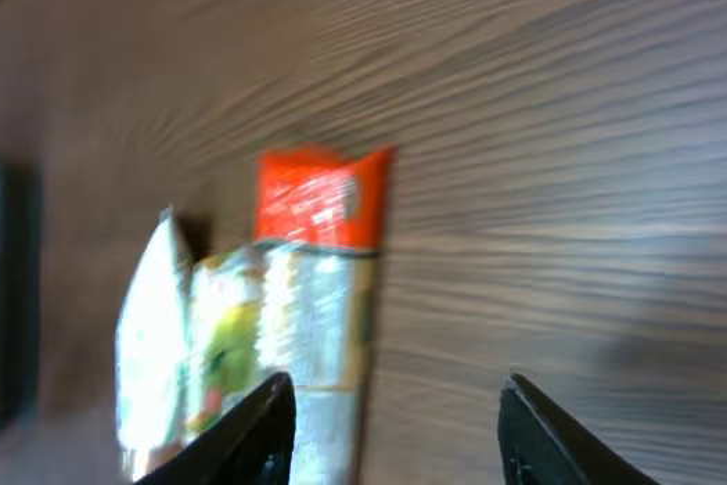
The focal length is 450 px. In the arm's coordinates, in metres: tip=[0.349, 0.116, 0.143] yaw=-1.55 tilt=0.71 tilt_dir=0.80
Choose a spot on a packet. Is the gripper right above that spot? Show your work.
Packet: at (323, 191)
Going straight down, the gripper lands at: (553, 317)
Offset right in the image: about -0.121 m
Offset up in the image: about 0.069 m
Image right, in the arm's axes = (cos(yaw), sin(yaw)) = (cos(-1.55), sin(-1.55)) = (0.021, -1.000)
Image up, in the arm's axes = (-sin(yaw), cos(yaw)) = (1.000, 0.021)
Move = offset right * image right + offset up * image up = -0.121 * (0.021, -1.000) + 0.069 * (1.000, 0.021) = (0.066, 0.122) m
Target = tip + move = (0.349, 0.116) + (0.066, 0.122) = (0.415, 0.238) m
Distance to move = sqrt(0.066^2 + 0.122^2) = 0.139 m
Lined up (within 0.02 m)? 0.139 >= 0.02, so no
